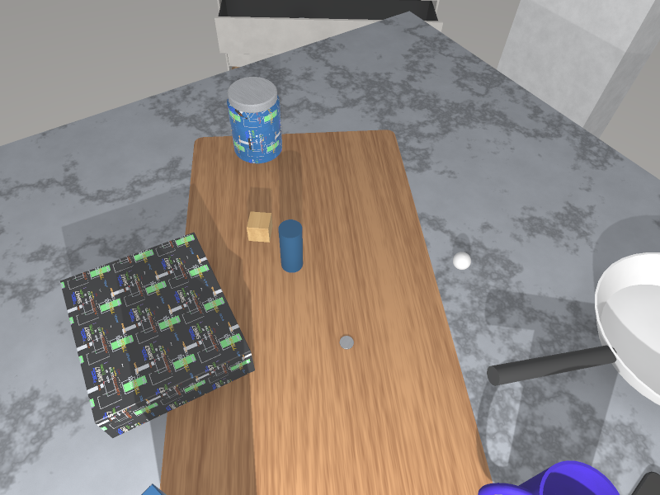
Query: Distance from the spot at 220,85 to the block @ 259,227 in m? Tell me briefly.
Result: Best guess: 0.404 meters.
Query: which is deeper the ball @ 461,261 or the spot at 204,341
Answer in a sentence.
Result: The ball @ 461,261, it's more distant.
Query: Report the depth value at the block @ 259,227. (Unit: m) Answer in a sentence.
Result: The camera is 0.692 meters from the block @ 259,227.
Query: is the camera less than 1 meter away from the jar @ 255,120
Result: Yes.
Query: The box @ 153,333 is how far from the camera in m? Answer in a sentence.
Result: I'd say 0.557 meters.
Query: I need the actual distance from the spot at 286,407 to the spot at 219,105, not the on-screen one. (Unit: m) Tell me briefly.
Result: Roughly 0.595 meters in a straight line.
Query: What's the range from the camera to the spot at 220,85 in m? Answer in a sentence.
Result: I'd say 0.947 meters.
